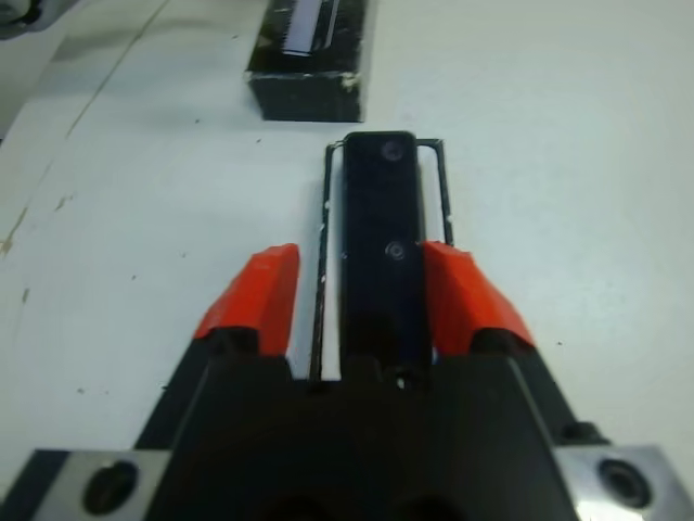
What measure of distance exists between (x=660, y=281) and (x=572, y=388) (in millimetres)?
60

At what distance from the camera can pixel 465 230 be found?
0.141 metres

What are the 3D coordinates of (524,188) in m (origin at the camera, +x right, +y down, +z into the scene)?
(0.075, -0.042, 0.146)

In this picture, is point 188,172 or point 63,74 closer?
point 188,172

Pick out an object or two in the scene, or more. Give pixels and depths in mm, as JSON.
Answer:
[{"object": "lid", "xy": [309, 54], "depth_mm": 147}, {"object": "box", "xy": [324, 216], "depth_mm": 122}]

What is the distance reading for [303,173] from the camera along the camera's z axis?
0.155 meters

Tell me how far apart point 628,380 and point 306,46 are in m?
0.192

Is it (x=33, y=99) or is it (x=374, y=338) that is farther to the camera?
(x=33, y=99)

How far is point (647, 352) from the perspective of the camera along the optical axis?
11.9 centimetres

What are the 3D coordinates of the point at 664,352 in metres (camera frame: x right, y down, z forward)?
(0.115, 0.027, 0.119)

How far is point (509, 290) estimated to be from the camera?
130 millimetres

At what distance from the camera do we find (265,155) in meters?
0.160

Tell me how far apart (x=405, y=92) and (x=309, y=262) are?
106 millimetres

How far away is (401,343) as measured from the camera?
10.4cm

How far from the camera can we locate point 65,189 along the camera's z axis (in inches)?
6.31

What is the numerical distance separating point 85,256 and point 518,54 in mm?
242

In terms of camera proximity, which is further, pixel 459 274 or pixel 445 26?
pixel 445 26

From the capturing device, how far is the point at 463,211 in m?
0.144
